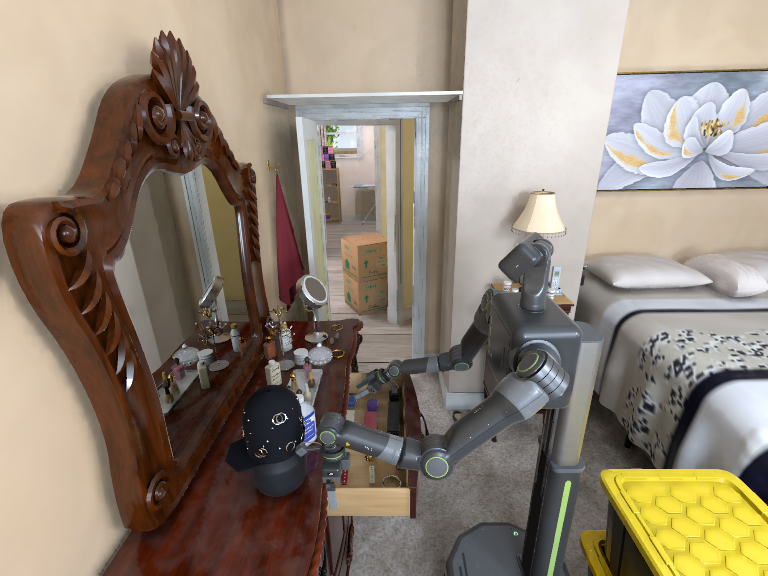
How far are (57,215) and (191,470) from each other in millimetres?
856

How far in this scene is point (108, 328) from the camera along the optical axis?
0.865 meters

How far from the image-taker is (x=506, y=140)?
7.551 feet

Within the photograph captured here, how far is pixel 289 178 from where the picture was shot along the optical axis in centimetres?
280.6

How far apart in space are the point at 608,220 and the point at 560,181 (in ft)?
3.029

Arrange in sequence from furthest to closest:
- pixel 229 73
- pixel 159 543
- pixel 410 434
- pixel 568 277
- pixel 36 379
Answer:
pixel 568 277 → pixel 229 73 → pixel 410 434 → pixel 159 543 → pixel 36 379

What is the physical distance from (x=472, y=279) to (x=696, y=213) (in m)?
1.892

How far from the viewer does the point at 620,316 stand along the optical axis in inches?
97.00

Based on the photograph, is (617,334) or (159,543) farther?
(617,334)

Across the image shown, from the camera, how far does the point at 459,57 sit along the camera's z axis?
231.2 cm

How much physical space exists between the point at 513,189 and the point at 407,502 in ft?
6.117

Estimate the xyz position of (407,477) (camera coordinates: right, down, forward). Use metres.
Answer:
(0.077, 0.619, 1.285)

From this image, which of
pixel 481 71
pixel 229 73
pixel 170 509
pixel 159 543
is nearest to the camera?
pixel 159 543

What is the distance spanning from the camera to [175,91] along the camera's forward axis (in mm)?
1114

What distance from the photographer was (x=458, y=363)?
1619 millimetres

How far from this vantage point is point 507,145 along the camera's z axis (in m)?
2.311

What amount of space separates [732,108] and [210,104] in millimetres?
3318

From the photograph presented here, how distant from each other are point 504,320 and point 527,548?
1.058m

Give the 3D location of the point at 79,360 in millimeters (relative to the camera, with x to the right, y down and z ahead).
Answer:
(-646, 154, 834)

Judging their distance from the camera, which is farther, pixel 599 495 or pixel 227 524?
pixel 599 495

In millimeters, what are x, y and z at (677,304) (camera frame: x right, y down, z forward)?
(1853, 104, 2483)

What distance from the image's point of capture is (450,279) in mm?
2759

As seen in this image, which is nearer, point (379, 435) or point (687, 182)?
point (379, 435)
